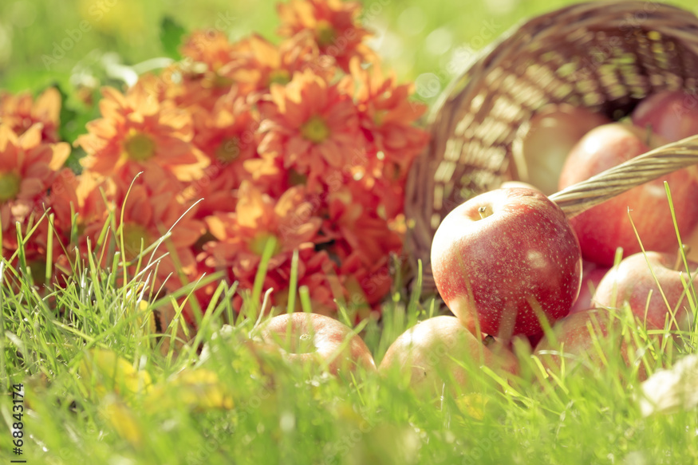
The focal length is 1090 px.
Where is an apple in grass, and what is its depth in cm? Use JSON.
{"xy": [506, 262], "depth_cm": 51.8}
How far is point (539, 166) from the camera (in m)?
0.683
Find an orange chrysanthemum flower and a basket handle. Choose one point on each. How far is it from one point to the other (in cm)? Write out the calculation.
Orange chrysanthemum flower: at (140, 139), depth ≈ 58.1 cm
Basket handle: at (671, 163), depth ≈ 53.4 cm
Difference in the image plane ≈ 27.2 cm
Depth difference = 58.1 - 53.4 = 4.7 cm
Total distance = √(difference in the image plane² + depth difference²) = √(27.2² + 4.7²) = 27.6 cm
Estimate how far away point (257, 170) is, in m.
0.599
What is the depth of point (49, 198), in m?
0.568
